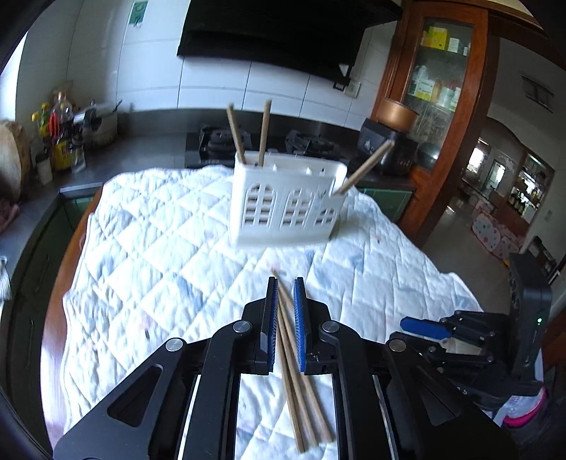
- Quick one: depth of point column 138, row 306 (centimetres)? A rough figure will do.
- About 23 centimetres.
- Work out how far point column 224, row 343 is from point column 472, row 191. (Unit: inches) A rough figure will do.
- Around 257 inches.
